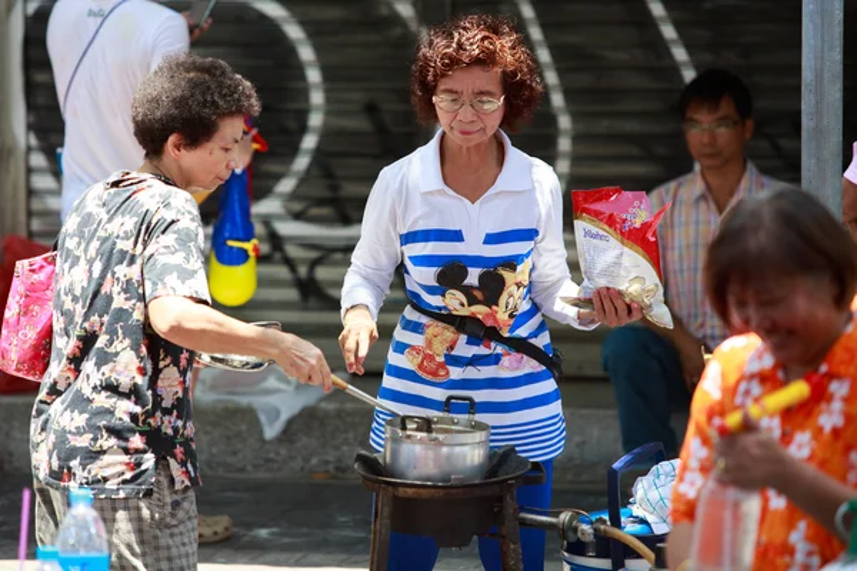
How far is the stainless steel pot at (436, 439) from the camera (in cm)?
671.5
